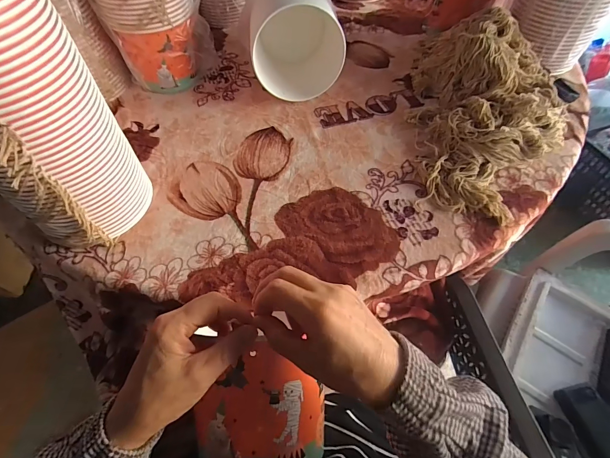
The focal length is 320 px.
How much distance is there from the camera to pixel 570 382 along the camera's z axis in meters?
0.661

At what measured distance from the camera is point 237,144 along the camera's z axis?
0.568 metres

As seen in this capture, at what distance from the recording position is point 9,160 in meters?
0.292

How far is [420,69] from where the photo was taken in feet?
2.168

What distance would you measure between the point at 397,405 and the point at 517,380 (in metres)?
0.590

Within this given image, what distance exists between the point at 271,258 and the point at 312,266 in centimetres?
5.8

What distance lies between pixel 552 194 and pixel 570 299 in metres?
0.364

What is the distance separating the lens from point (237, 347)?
257 millimetres

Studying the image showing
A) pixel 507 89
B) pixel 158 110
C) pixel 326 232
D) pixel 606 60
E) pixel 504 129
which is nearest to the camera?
pixel 326 232

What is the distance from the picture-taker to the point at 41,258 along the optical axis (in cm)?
44.8

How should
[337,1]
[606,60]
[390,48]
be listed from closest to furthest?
[390,48] → [337,1] → [606,60]

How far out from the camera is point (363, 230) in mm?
468

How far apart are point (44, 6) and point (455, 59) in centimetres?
61.0

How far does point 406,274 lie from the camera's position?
43.3 cm

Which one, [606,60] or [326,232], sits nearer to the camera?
[326,232]

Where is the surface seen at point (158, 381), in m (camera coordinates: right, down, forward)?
(-0.104, 0.107, 0.222)

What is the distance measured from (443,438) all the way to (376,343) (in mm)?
78

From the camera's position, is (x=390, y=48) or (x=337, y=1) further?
(x=337, y=1)

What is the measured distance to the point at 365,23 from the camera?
0.811 metres

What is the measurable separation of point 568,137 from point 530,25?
0.765 feet

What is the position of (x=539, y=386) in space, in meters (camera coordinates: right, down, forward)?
(0.451, 0.304, 0.660)

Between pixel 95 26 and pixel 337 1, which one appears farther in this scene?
pixel 337 1

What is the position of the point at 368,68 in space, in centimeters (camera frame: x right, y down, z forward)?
(13.7, -34.9, 70.3)
